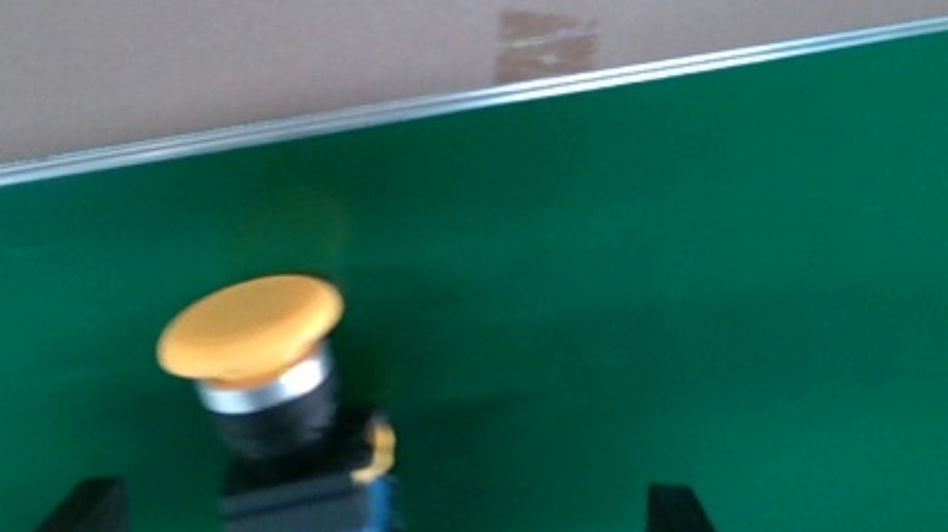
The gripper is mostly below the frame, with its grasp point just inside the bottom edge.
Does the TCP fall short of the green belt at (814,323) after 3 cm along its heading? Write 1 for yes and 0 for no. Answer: 1
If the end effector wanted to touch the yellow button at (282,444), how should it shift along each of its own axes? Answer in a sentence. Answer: For the tool tip to get to the yellow button at (282,444), move it 2.5 cm to the left, 0.4 cm up and 2.1 cm forward.
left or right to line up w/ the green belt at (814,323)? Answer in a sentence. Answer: Horizontally, the green belt at (814,323) is offset from the gripper to the right.
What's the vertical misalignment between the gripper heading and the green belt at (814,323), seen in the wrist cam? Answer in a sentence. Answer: In the eye-in-hand camera, the up/down gap between the gripper's aim and the green belt at (814,323) is 2.2 cm up.
